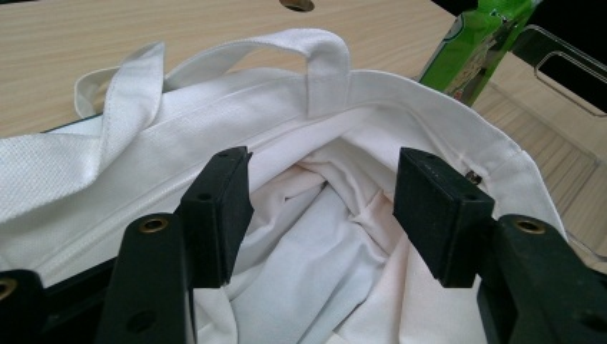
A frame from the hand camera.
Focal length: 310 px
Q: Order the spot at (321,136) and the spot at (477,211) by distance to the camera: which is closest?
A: The spot at (477,211).
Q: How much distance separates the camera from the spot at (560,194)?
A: Roughly 12.0 inches.
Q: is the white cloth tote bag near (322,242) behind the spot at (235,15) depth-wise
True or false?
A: False.
